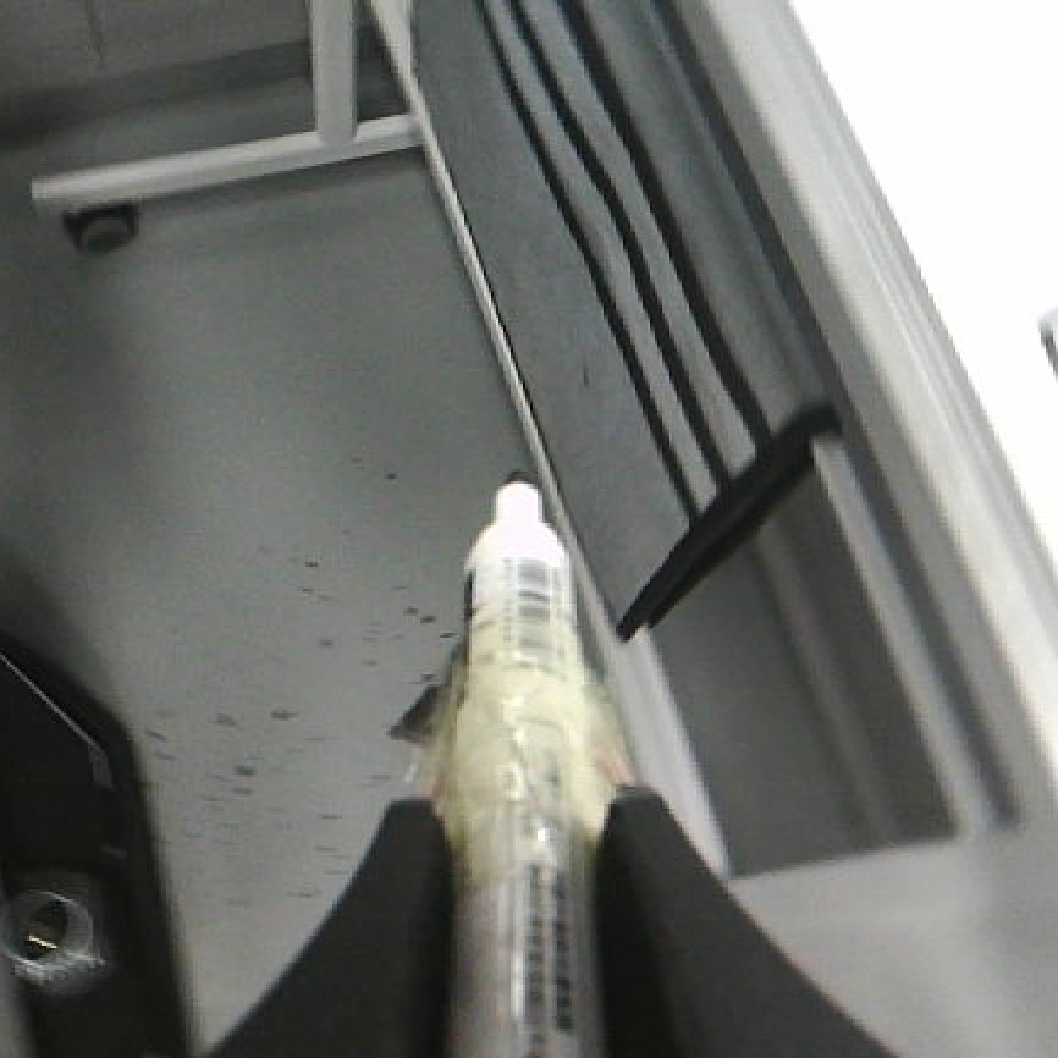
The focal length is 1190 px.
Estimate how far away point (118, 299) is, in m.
1.16
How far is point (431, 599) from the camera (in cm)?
109.3
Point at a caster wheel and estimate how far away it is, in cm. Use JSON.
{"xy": [96, 230], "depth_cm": 117.4}
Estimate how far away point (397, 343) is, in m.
1.17
